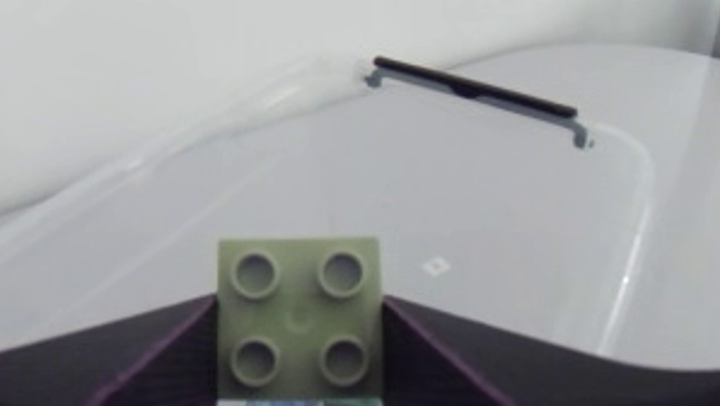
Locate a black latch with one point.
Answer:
(479, 93)

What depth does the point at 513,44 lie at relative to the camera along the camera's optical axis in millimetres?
773

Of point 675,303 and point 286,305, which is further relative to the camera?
point 675,303

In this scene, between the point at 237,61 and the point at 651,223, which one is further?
the point at 237,61

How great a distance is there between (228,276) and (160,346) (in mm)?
33

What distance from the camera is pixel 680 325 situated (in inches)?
13.91

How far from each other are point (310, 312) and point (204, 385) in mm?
24

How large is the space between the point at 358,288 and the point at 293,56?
0.50 metres

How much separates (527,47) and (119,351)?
83.3 centimetres

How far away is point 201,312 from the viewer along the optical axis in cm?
8.8

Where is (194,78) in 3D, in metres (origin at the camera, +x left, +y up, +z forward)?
(0.163, 0.123, 0.516)

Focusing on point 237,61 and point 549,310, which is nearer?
point 549,310

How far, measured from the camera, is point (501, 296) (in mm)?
387

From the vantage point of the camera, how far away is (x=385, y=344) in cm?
9.9

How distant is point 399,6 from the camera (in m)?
0.62

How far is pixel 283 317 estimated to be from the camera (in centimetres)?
9.8

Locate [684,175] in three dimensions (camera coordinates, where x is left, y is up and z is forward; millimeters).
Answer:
(-345, 23, 507)

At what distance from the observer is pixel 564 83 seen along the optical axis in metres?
0.67
